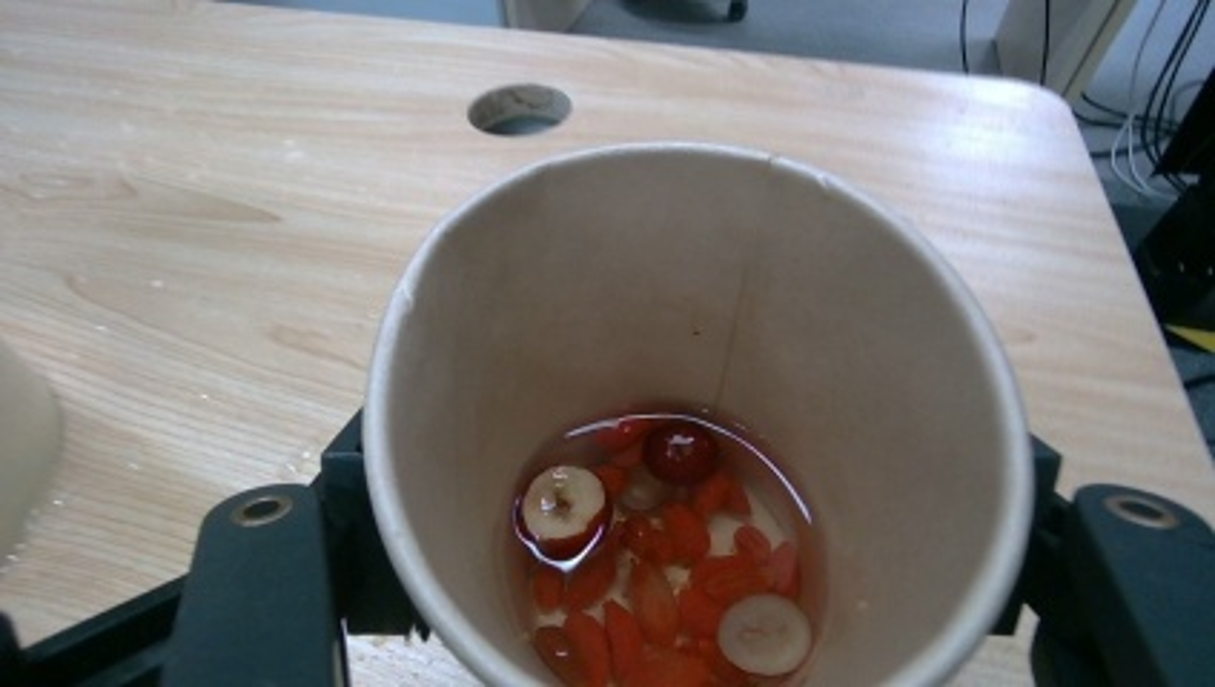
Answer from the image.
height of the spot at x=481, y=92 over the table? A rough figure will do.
0 cm.
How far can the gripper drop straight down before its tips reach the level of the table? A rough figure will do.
6 cm.
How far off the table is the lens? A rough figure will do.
15 cm.
